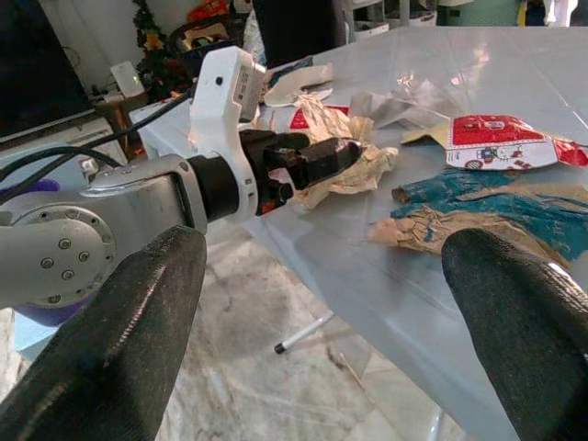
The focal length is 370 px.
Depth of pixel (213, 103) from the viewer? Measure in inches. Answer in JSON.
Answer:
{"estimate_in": 9.6}
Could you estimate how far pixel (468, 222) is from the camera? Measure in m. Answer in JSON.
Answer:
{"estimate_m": 0.261}
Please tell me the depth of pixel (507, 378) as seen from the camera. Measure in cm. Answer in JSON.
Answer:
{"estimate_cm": 7.3}
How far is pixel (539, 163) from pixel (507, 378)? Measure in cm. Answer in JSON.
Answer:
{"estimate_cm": 30.8}
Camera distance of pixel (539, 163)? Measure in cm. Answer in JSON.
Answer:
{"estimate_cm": 31.9}
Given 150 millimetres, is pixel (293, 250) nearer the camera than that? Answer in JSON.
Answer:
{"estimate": false}
